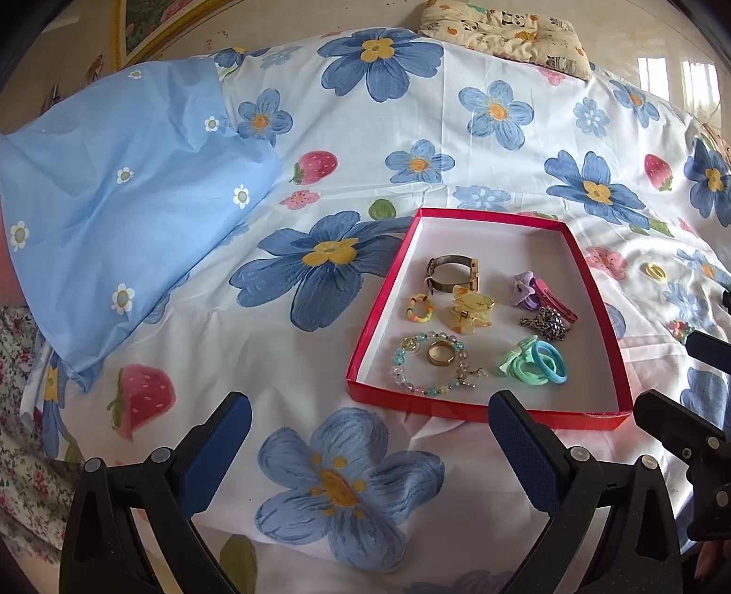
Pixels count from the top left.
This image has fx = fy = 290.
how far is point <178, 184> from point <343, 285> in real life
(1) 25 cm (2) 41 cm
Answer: 2
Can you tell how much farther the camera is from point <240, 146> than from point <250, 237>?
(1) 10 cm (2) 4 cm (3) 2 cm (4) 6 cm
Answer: 1
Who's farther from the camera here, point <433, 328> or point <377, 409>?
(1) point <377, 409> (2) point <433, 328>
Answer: 2
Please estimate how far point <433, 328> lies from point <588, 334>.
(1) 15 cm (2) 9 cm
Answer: 1
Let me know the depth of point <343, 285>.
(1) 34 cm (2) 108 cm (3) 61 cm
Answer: 1
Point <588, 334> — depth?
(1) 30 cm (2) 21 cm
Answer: 2
